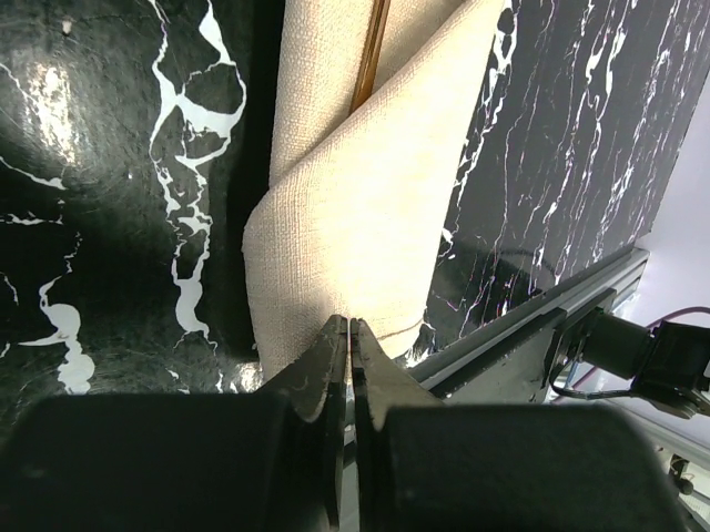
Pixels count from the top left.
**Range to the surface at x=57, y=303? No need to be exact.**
about 11 cm

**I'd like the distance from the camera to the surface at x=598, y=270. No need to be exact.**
about 54 cm

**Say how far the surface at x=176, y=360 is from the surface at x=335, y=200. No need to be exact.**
about 7 cm

